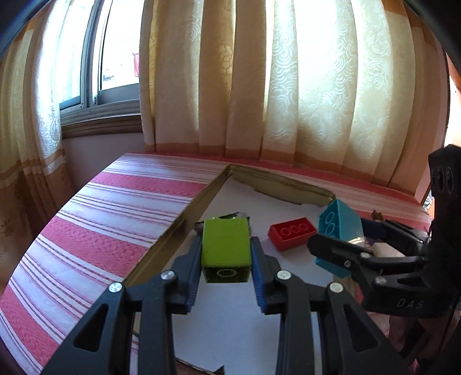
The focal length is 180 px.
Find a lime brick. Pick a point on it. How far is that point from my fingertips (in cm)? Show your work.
Where the fingertips would meet: pixel (224, 243), depth ~ 13.1 cm
Lime brick: pixel (225, 246), depth ~ 10.9 cm
Ahead = object depth - fingertip depth = 10.9 - 13.1 = -2.2 cm
Right of the fingertips ~ 0.1 cm
Down from the fingertips ~ -0.4 cm
Straight-line distance = sqrt(ahead**2 + right**2 + down**2) = sqrt((-2.2)**2 + 0.1**2 + (-0.4)**2) = 2.2 cm
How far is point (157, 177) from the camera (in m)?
0.35
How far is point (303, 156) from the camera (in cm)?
45.4
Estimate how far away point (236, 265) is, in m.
0.10
